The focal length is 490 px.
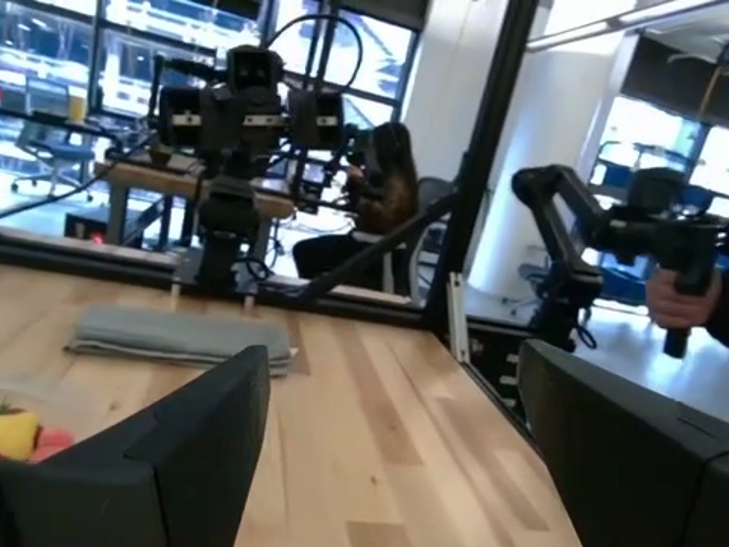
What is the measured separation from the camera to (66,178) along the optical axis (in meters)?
3.690

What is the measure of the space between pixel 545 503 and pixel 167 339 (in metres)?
0.414

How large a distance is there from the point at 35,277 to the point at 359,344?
0.451 m

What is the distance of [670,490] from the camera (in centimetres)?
6.4

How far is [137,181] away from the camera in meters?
1.834

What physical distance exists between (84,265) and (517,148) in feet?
14.977

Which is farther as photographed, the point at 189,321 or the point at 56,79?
the point at 56,79

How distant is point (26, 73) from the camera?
352.5 centimetres

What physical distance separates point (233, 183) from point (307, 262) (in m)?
1.643

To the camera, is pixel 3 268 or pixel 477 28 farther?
pixel 477 28

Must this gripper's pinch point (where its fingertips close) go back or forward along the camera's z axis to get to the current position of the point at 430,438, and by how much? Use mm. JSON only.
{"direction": "forward", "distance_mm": 394}

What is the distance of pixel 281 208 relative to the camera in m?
1.872

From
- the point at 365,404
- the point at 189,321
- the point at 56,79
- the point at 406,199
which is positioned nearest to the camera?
the point at 365,404

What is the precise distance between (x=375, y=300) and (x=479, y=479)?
17.42 inches

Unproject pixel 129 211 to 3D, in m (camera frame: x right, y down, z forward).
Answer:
(-0.951, -0.248, 1.949)

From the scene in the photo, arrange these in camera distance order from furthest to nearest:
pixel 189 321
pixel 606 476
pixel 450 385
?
pixel 450 385
pixel 189 321
pixel 606 476

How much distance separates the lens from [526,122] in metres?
4.635

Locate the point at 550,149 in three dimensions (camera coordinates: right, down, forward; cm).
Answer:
(170.2, -113.6, 458.3)

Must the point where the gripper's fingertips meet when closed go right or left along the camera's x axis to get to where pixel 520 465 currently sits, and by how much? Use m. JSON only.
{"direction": "right", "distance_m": 0.149}

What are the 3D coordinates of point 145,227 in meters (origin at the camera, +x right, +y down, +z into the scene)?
(-1.041, -0.218, 2.285)

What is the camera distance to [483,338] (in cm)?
85.9

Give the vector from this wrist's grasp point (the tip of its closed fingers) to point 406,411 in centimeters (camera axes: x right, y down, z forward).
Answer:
(4.0, 13.3, 43.8)

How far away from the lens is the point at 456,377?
2.203ft

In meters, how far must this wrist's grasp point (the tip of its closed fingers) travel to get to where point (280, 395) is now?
0.425

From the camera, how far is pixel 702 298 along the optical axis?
0.616 metres

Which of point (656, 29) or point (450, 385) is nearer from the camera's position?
point (450, 385)

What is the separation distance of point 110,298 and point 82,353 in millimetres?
165
